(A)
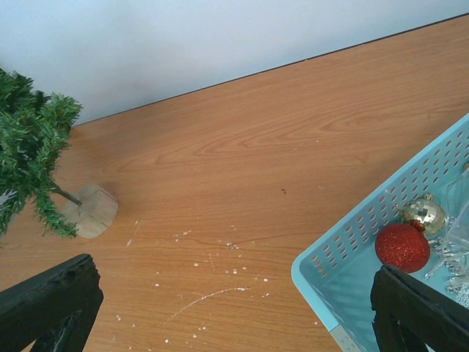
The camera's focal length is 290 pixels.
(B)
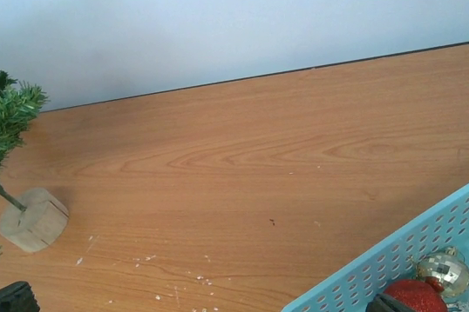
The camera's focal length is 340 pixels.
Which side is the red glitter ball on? right
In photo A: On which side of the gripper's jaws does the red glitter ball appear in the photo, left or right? right
